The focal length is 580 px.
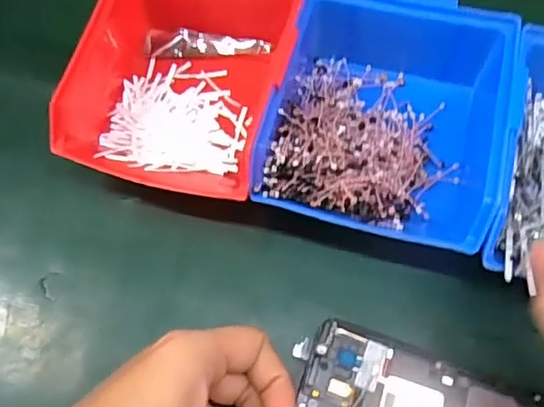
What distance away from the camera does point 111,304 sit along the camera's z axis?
1.107 feet

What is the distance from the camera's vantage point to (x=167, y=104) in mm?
376

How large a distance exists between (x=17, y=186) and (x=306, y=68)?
20.2cm

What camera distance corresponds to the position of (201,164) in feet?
1.171

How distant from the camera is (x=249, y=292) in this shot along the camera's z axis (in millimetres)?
341

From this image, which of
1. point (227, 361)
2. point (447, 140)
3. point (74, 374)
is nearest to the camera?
point (227, 361)

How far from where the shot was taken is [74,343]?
329 millimetres

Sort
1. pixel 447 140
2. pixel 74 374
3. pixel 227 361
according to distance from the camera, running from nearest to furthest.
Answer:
pixel 227 361, pixel 74 374, pixel 447 140

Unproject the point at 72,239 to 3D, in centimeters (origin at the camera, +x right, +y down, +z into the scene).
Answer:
(-12.2, 2.2, 35.1)

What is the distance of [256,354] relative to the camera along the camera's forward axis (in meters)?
0.288

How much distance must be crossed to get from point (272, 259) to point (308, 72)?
0.425 ft

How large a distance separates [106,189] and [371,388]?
19.4 centimetres

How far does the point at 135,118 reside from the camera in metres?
0.373

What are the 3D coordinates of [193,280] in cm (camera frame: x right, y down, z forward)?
(-4.7, 4.5, 34.1)

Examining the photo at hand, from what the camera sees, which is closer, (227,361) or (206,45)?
(227,361)

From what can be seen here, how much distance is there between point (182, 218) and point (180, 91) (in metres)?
0.088

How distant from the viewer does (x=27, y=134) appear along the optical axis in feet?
1.213

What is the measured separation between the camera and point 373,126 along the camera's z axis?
0.361m

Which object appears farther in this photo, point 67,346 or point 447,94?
point 447,94

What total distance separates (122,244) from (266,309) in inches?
3.73

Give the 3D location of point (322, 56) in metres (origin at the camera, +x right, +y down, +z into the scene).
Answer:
(0.034, -0.099, 0.392)

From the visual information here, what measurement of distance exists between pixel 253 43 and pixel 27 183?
0.568ft

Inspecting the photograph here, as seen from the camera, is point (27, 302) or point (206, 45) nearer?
point (27, 302)
